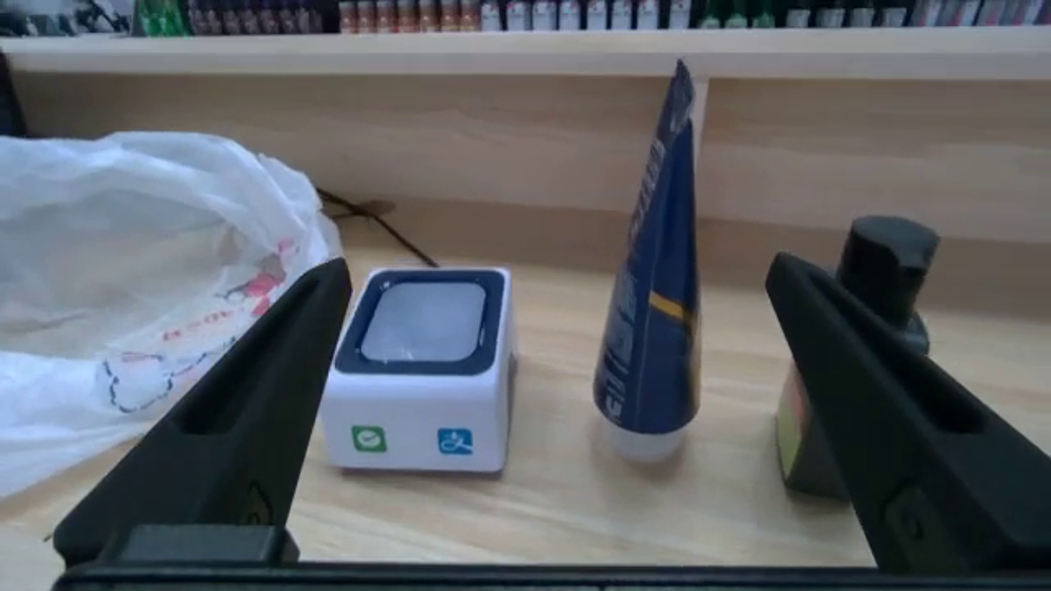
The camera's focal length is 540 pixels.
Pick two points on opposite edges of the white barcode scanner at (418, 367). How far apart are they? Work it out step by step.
True size ≈ 12.4 cm
Opposite edges: (414, 470), (422, 270)
Apparent size = √((422 - 414)² + (470 - 270)²) = 200 px
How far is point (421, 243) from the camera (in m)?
0.541
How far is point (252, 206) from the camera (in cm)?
47.9
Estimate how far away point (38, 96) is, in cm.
68.8
